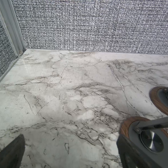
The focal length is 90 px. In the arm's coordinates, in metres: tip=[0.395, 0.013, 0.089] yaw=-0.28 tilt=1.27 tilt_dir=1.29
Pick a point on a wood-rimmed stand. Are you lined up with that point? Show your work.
Wood-rimmed stand: pixel (147, 139)
Where the gripper would land, going straight down: (69, 159)
Offset right in the image ≈ 0.136 m
Offset up in the image ≈ 0.022 m
Image right, in the arm's axes = (cos(yaw), sin(yaw)) = (cos(-0.28), sin(-0.28)) = (0.961, -0.276)
Image up, in the arm's axes = (-sin(yaw), cos(yaw)) = (0.276, 0.961)
Move = offset right × image right + offset up × image up = 0.136 × (0.961, -0.276) + 0.022 × (0.276, 0.961) = (0.137, -0.016) m
Target = tip + move = (0.395, 0.013) + (0.137, -0.016) = (0.532, -0.003) m
Distance to move = √(0.137² + (-0.016)²) = 0.138 m
Lined up (within 0.02 m)? 0.138 ≥ 0.02, so no
